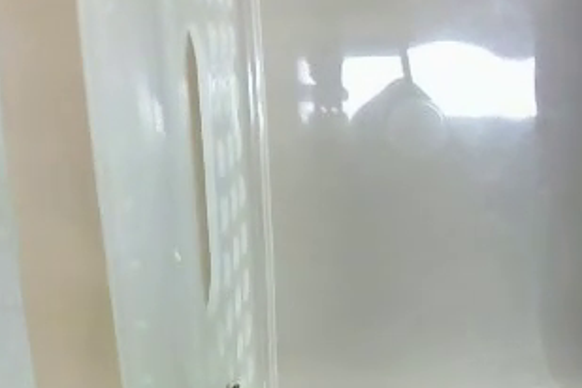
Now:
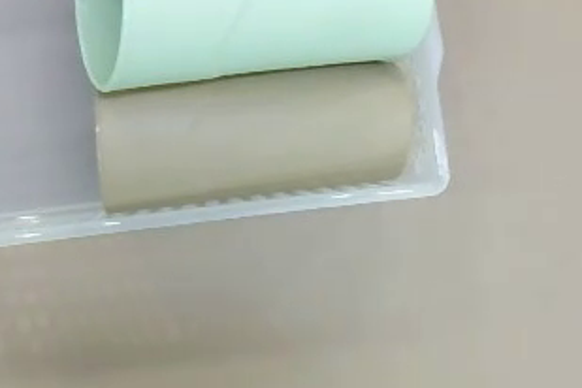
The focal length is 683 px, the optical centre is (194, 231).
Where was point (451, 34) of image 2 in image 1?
out of view
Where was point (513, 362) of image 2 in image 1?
out of view
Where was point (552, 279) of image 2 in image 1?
out of view
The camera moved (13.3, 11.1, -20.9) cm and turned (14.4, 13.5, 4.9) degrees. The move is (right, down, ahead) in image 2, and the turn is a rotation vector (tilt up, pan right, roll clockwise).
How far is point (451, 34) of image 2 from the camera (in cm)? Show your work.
Match in image 1: out of view, so can't triangulate
Estimated depth: about 39.7 cm
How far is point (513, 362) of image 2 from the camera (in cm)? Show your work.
Match in image 1: out of view, so can't triangulate
Estimated depth: about 40.5 cm
